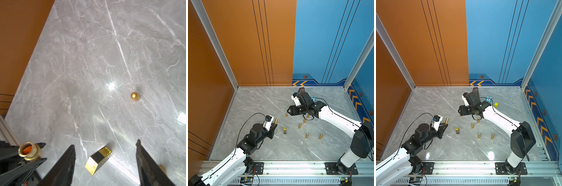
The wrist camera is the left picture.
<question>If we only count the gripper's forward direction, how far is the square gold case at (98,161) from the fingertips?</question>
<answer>About 6.6 centimetres, forward only.</answer>
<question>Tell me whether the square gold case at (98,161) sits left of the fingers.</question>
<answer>Yes.</answer>
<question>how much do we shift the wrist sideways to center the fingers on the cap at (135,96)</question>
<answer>6.3 centimetres to the right to line up with the cap at (135,96).</answer>
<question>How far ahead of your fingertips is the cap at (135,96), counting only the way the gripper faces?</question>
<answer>The cap at (135,96): 13.7 centimetres.</answer>
